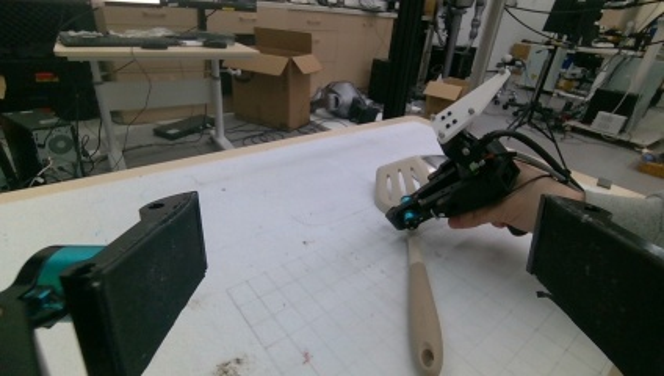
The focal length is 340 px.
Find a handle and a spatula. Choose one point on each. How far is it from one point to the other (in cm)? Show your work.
Handle: at (423, 315), depth ≈ 27.8 cm
Spatula: at (401, 176), depth ≈ 52.4 cm
Gap in the image plane ≈ 12.7 cm
Depth gap = 52.4 - 27.8 = 24.6 cm
Distance = sqrt(gap in the image plane^2 + depth gap^2) = sqrt(12.7^2 + 24.6^2) = 27.7 cm
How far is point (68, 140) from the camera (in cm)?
141.7
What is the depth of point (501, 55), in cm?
347.9
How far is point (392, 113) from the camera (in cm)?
205.5
